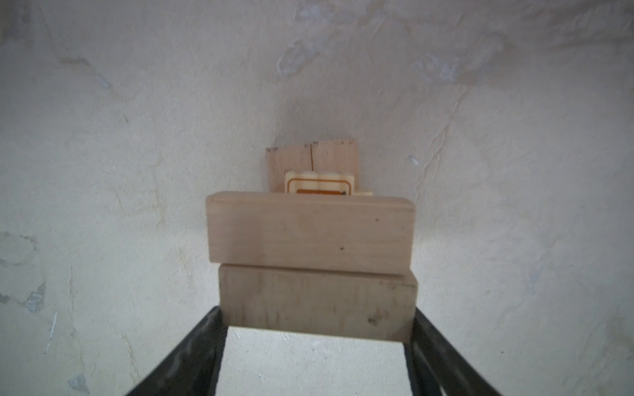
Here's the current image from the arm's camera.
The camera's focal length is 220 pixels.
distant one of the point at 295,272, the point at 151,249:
point at 151,249
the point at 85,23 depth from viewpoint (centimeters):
12.8
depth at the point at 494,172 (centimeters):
12.9
